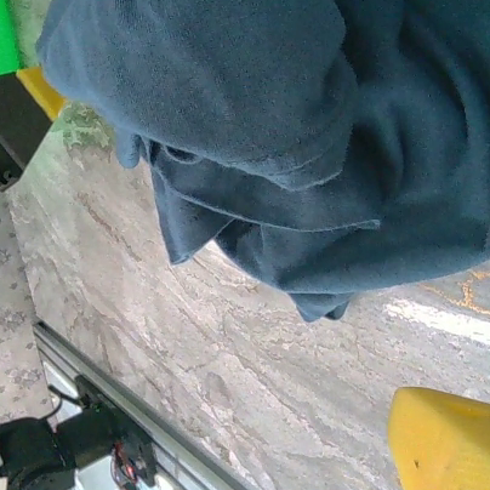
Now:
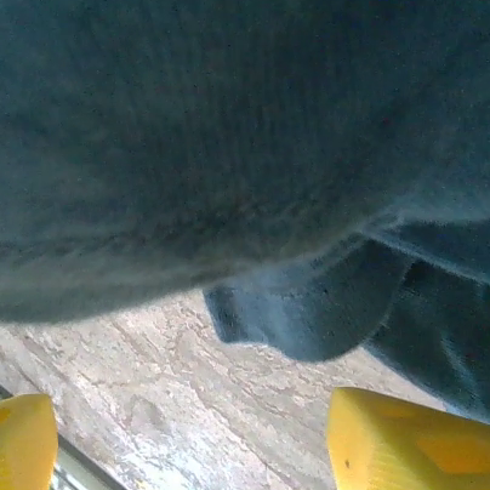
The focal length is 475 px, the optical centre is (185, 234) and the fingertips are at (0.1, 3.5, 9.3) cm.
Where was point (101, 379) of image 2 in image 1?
[189, 365]
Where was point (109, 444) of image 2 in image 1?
[201, 419]
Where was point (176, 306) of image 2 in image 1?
[219, 298]
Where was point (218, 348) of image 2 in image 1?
[243, 321]
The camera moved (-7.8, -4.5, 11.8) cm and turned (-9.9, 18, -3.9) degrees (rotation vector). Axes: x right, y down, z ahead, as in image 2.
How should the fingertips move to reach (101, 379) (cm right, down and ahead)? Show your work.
In image 1: (189, 365)
Lens distortion: small
With the camera's turn undone = (189, 365) rotated by (9.9, -18, 3.9) degrees = (31, 278)
Shift in y = 278 − 379 = -101 px
Pixels from centre = 278 − 234 = 44 px
Depth = (focal length × move down − pixels from centre × move ahead) / shift = (475 × (-4.5) − 44 × 11.8) / (-101) = (-2137.5 − 519.2) / (-101) = -2656.7 / (-101) = 26.3 cm
Right of the camera = (x − centre x) × depth / focal length = (101 − 185) × 26.3 / 475 = -4.7 cm
Down from the camera = (y − centre y) × depth / focal length = (379 − 234) × 26.3 / 475 = 8.0 cm
Offset = (right, down, depth) − fingertips = (-4.7, 8.0, 26.3) − (0.1, 3.5, 9.3) = (-4.8, 4.5, 17.0) cm
Would closing now pinch that exact spot? no
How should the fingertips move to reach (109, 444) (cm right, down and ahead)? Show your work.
In image 1: (201, 419)
Lens distortion: small
With the camera's turn undone = (201, 419) rotated by (9.9, -18, 3.9) degrees = (41, 330)
Shift in y = 330 − 444 = -114 px
Pixels from centre = 330 − 234 = 96 px
Depth = (focal length × move down − pixels from centre × move ahead) / shift = (475 × (-4.5) − 96 × 11.8) / (-114) = (-2137.5 − 1132.8) / (-114) = -3270.3 / (-114) = 28.7 cm
Right of the camera = (x − centre x) × depth / focal length = (109 − 185) × 28.7 / 475 = -4.6 cm
Down from the camera = (y − centre y) × depth / focal length = (444 − 234) × 28.7 / 475 = 12.7 cm
Offset = (right, down, depth) − fingertips = (-4.6, 12.7, 28.7) − (0.1, 3.5, 9.3) = (-4.7, 9.2, 19.4) cm
Would closing now pinch that exact spot? no
